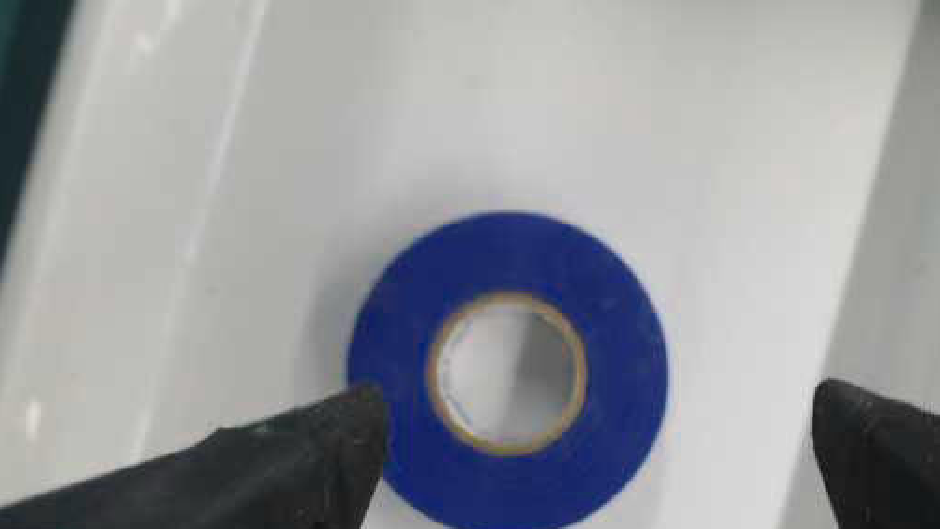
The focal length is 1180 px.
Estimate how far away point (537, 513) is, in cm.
27.7
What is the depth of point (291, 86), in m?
0.30
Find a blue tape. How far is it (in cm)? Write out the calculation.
Location: (473, 492)
Endpoints: (455, 222), (569, 523)
Size in the image = √((569 − 455)² + (523 − 222)²) = 322 px
True size ≈ 7.5 cm
Distance from the camera = focal length × true size / size in the image = 1180 × 7.5 / 322 = 27.5 cm
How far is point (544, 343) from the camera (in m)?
0.29
